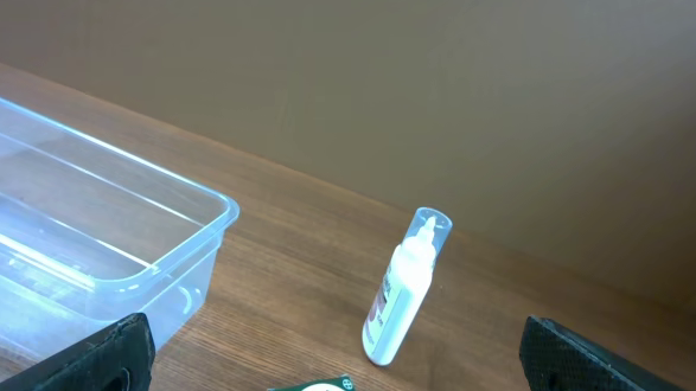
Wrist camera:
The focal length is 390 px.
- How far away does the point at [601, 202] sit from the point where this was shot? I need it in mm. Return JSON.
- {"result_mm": 568}
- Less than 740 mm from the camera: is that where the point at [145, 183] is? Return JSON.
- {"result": true}
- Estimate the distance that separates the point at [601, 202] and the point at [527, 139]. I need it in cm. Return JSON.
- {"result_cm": 15.1}
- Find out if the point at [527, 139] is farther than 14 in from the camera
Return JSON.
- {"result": true}
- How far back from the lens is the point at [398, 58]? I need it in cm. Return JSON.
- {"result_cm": 53.8}
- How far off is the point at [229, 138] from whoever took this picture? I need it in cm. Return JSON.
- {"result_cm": 64.2}
